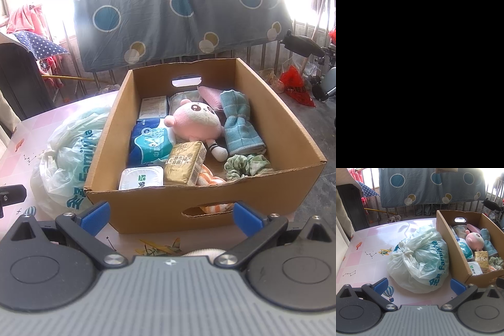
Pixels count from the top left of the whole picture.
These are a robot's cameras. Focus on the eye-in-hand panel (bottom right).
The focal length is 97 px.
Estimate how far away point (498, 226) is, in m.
0.86
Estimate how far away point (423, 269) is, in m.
0.27
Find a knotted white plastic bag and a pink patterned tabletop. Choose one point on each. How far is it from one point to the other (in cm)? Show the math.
Knotted white plastic bag: at (418, 261), depth ≈ 29.3 cm
Pink patterned tabletop: at (369, 261), depth ≈ 40.4 cm
Difference in the image plane ≈ 23.0 cm
Depth difference = 40.4 - 29.3 = 11.1 cm
Distance = √(difference in the image plane² + depth difference²) = √(23.0² + 11.1²) = 25.5 cm
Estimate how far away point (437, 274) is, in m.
0.27
